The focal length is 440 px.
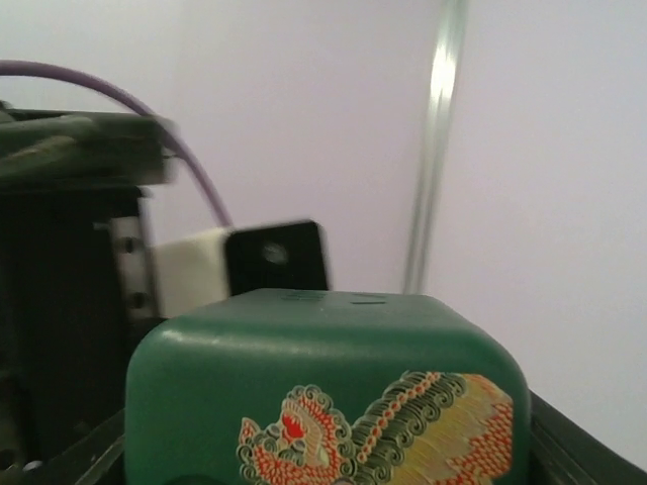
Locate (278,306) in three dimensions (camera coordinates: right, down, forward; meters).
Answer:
(-0.008, 0.012, 0.080)

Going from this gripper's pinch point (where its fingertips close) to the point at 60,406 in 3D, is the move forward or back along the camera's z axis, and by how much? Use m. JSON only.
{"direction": "forward", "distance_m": 0.034}

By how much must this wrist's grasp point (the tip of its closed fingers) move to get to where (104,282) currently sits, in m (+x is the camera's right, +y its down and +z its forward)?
(-0.073, -0.022, 0.046)

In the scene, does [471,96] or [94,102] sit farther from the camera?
[471,96]

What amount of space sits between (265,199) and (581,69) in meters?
0.45

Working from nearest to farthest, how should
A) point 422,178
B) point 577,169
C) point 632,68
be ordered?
point 632,68 < point 577,169 < point 422,178

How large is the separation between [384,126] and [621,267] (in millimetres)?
397

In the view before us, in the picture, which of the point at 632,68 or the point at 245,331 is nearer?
the point at 245,331

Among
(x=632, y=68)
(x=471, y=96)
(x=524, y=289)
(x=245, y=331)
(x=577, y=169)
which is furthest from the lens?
(x=471, y=96)

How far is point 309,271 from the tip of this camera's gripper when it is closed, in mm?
82

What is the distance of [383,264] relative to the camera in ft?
2.55

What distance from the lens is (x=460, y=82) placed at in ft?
2.40

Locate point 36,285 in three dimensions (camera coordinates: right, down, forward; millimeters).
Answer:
(-84, 13, 126)

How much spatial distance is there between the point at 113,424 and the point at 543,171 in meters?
0.64

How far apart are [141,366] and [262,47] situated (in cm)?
61.9

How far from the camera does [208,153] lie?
0.60 m

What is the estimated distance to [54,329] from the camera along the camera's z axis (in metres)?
0.13

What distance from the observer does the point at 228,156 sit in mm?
610

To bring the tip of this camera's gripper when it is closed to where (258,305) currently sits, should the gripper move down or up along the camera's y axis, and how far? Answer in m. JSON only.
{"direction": "up", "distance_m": 0.023}

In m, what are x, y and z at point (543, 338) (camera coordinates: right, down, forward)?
(0.301, 0.132, 0.592)

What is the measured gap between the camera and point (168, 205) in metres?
0.58

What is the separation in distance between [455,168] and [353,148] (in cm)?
18.2

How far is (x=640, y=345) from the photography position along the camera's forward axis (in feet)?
1.60

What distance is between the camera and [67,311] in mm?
132

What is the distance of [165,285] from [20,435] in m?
0.07

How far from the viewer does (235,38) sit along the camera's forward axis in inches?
23.01

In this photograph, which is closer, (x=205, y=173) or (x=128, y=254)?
(x=128, y=254)
